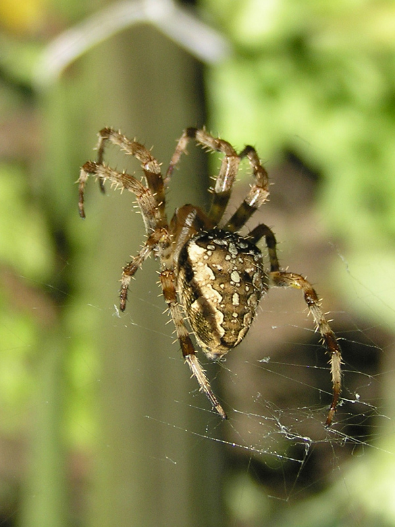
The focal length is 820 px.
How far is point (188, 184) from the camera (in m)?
0.106
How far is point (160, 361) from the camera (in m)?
0.097
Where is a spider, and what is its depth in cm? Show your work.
Pixel: (207, 254)
Edge pixels: (110, 128), (326, 423)
Size in the image = √((326 − 110)² + (423 − 128)²) = 366 px
Actual size ≈ 3.7 cm
Depth = focal length × actual size ÷ size in the image = 820 × 3.7 ÷ 366 = 8.3 cm
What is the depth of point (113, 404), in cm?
10.1
